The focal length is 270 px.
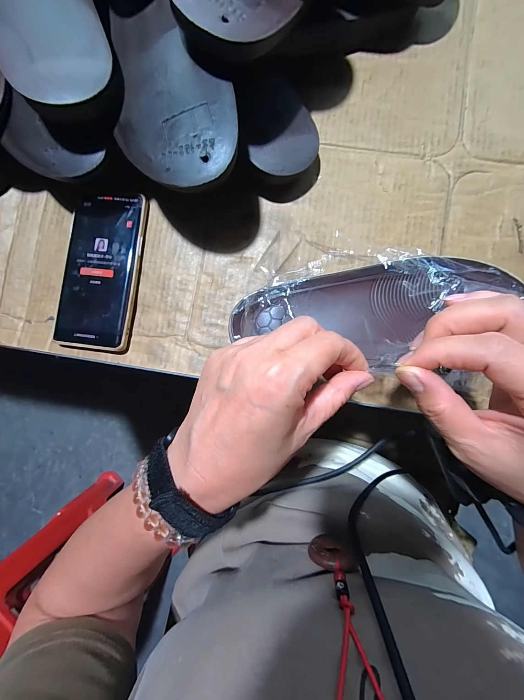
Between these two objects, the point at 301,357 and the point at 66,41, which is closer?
the point at 301,357

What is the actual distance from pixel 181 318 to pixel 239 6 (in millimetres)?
238

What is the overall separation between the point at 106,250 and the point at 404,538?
39.6cm

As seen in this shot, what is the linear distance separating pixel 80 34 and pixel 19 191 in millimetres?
162

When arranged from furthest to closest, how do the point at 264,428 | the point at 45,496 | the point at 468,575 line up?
the point at 45,496 > the point at 468,575 > the point at 264,428

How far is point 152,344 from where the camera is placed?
28.0cm

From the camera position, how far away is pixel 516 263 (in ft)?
0.858

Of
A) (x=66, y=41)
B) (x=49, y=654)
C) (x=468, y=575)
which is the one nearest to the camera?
(x=49, y=654)

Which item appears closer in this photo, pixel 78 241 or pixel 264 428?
pixel 264 428

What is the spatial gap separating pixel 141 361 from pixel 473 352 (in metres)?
0.270

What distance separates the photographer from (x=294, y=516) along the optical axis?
252 mm

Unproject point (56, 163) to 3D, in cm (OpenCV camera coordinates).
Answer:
(-18.0, -16.2, 23.6)

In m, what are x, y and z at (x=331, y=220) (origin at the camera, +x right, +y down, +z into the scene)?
(0.071, -0.132, 0.275)

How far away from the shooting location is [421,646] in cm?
14.7

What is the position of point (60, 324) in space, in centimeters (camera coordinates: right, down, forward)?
(-20.8, -2.7, 27.9)

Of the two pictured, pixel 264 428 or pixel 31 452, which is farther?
pixel 31 452

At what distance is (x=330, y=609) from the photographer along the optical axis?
16.4 cm

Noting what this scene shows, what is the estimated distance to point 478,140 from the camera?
0.886ft

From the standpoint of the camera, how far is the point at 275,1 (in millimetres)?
201

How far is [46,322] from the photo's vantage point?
11.38 inches

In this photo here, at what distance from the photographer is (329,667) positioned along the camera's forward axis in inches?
5.59

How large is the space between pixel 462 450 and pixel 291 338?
112 mm

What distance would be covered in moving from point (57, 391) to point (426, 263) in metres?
1.320
